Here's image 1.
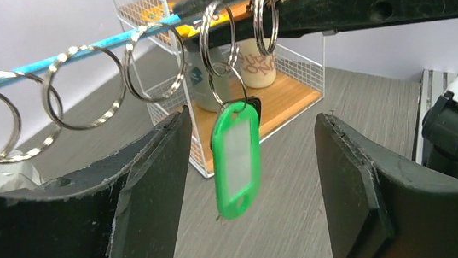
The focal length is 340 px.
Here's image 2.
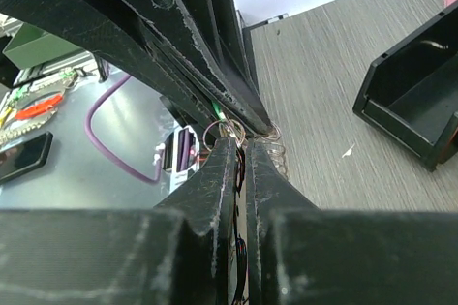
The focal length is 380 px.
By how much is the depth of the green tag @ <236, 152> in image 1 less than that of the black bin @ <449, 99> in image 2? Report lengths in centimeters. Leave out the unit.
32.9
